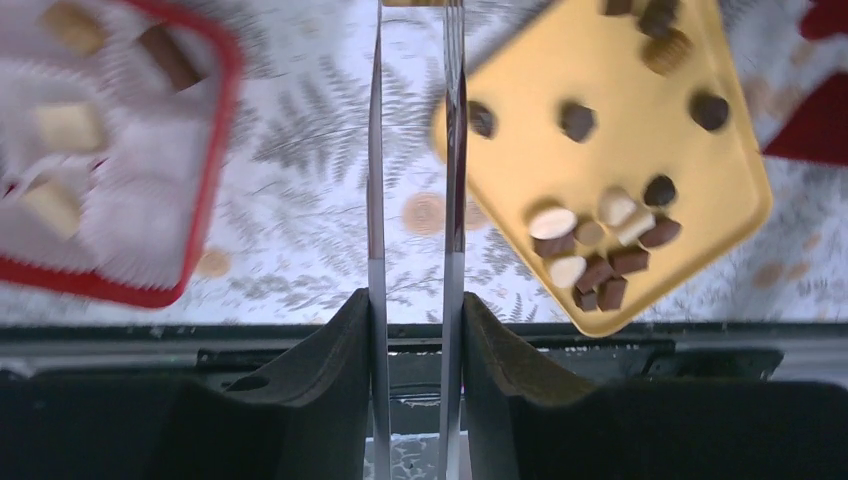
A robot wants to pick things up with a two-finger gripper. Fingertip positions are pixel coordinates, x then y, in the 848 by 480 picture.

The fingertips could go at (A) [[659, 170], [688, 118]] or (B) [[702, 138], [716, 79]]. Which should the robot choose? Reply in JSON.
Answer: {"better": "B", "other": "finger_hits_object"}

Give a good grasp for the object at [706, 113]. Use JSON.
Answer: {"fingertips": [[689, 138], [719, 82]]}

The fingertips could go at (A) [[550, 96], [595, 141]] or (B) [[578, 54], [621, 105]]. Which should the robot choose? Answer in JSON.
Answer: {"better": "A", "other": "misses"}

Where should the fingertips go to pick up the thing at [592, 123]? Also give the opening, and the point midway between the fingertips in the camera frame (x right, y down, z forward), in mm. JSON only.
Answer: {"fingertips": [[557, 147], [589, 91]], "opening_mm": 47, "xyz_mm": [115, -97, 334]}

